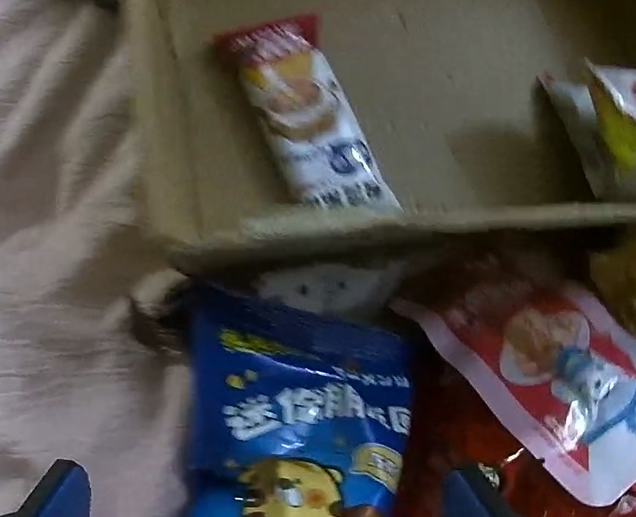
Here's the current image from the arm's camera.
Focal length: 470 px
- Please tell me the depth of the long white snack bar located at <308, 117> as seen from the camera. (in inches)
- 6.7 inches
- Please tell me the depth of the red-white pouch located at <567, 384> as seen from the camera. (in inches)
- 4.5 inches
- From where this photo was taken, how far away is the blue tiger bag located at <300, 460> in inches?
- 4.3 inches
